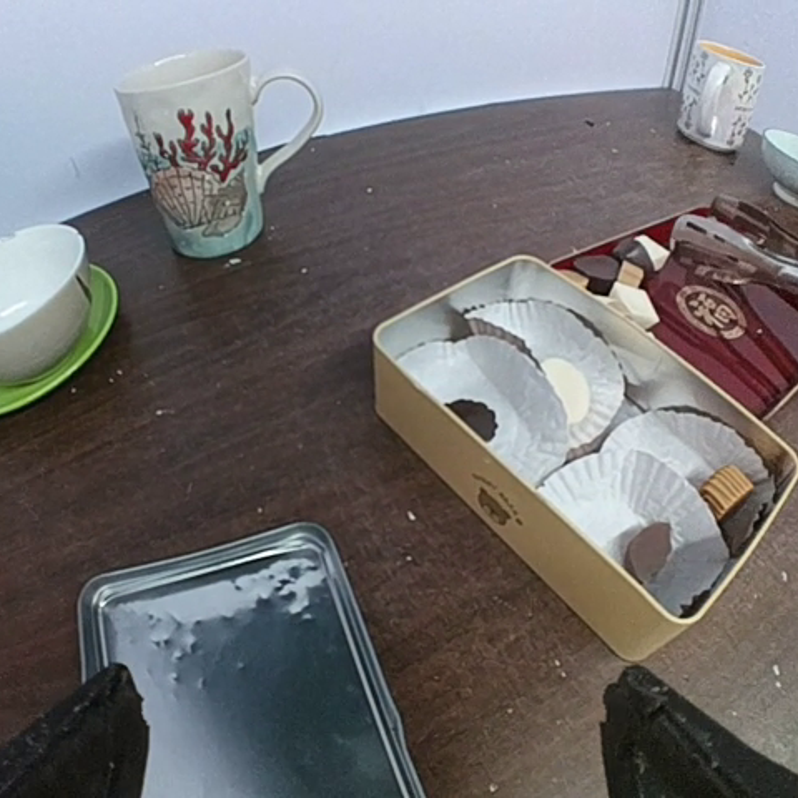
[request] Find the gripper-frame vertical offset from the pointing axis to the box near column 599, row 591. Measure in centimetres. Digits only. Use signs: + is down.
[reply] 5.6
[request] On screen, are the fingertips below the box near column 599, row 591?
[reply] yes
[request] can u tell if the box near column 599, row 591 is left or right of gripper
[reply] right
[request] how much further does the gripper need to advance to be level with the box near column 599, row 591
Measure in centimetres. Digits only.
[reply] 9.0
